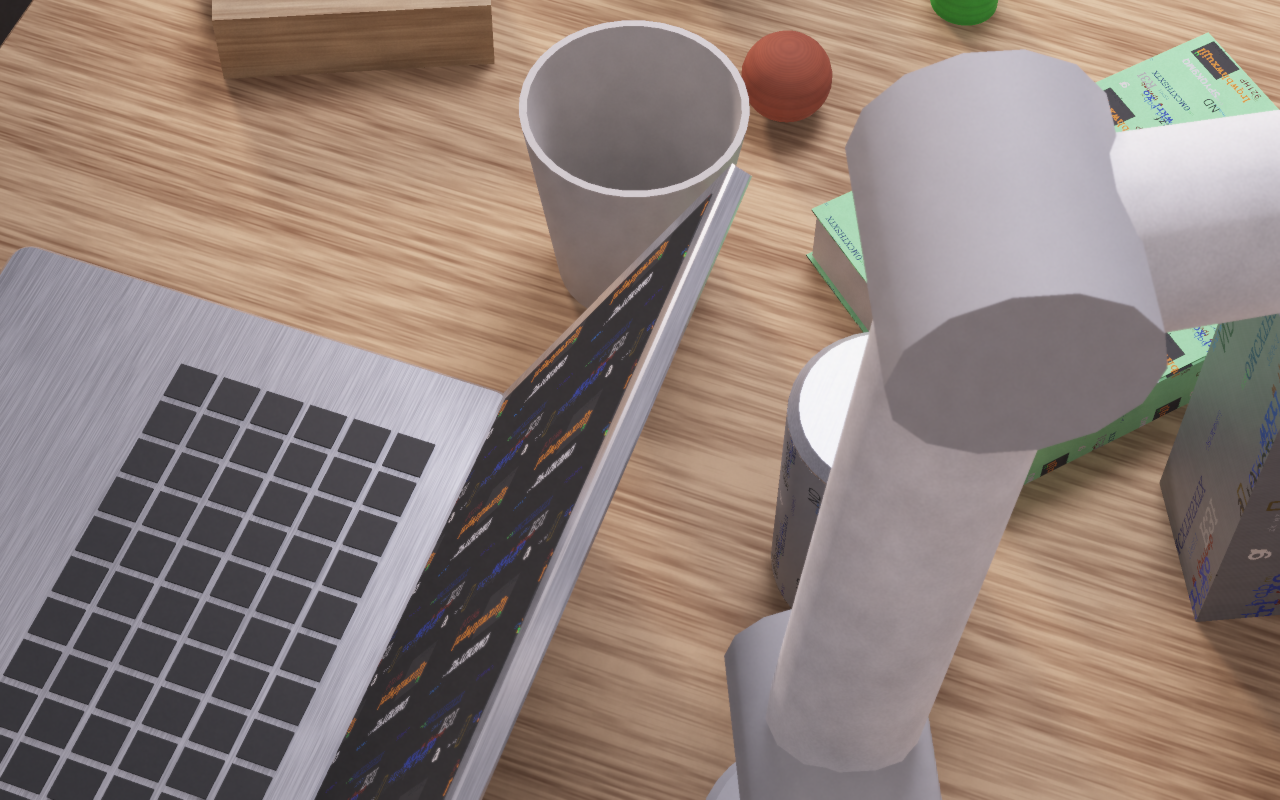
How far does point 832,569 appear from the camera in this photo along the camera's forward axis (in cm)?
63.9

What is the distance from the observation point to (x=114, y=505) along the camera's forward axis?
92.0cm

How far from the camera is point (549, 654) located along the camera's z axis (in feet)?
2.955

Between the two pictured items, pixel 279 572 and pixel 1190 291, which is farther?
pixel 279 572

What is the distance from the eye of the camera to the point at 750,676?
75.2 cm

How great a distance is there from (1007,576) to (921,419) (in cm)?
39.9

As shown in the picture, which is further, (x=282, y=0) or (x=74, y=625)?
(x=282, y=0)

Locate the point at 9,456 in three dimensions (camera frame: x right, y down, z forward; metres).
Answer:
(-0.248, 0.022, 0.933)

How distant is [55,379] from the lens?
37.53 inches

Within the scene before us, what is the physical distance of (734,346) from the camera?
3.215 ft

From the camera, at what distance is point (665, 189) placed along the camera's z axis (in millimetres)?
898

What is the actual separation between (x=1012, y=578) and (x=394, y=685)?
0.825 ft

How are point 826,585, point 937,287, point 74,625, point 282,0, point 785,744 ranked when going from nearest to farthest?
point 937,287 < point 826,585 < point 785,744 < point 74,625 < point 282,0

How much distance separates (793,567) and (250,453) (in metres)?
0.220

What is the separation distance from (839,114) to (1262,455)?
0.993 ft

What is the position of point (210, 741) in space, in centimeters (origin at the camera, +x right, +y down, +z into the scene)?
(-15.7, 12.5, 86.5)

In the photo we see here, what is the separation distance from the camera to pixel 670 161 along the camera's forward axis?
0.993 meters

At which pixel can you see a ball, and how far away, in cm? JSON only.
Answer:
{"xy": [787, 76], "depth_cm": 101.5}
